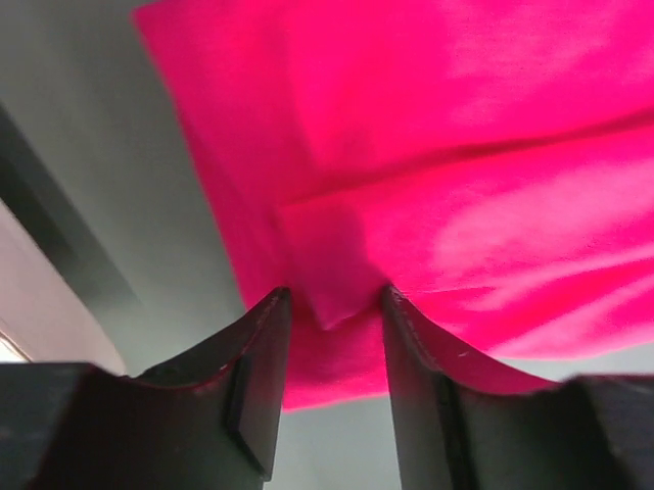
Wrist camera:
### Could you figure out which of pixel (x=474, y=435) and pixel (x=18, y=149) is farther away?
Measured from the camera, the farther of pixel (x=474, y=435) and pixel (x=18, y=149) is pixel (x=18, y=149).

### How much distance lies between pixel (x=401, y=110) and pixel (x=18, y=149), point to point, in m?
As the crow flies, pixel (x=401, y=110) to pixel (x=18, y=149) is 0.122 m.

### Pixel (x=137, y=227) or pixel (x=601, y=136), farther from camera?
Checking pixel (x=137, y=227) against pixel (x=601, y=136), the farther from the camera turns out to be pixel (x=137, y=227).

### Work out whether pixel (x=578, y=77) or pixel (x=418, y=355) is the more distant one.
Between pixel (x=578, y=77) and pixel (x=418, y=355), the object deeper in the scene is pixel (x=578, y=77).

